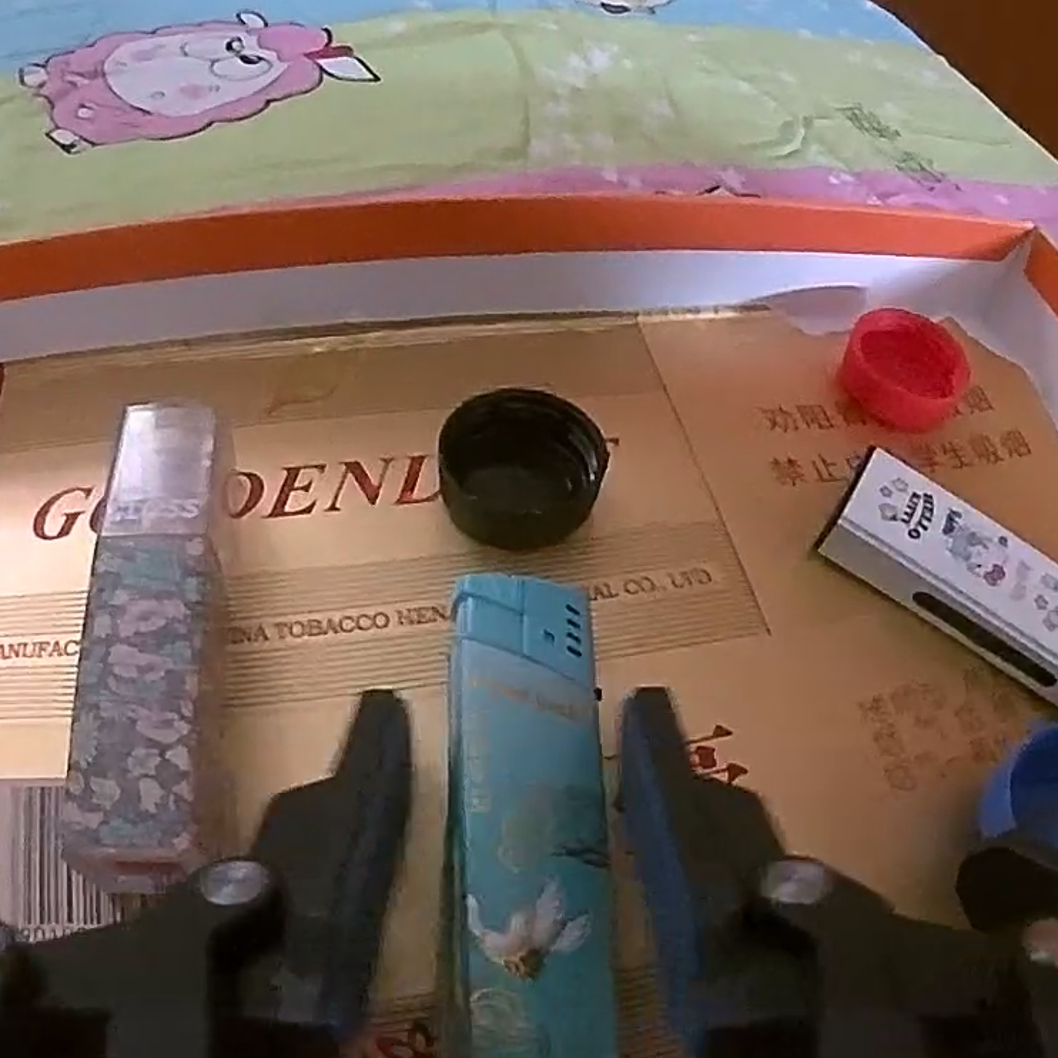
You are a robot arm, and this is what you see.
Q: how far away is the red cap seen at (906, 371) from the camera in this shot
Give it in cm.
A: About 19 cm
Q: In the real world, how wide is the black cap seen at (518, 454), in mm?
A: About 30 mm
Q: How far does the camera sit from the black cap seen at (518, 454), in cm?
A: About 16 cm
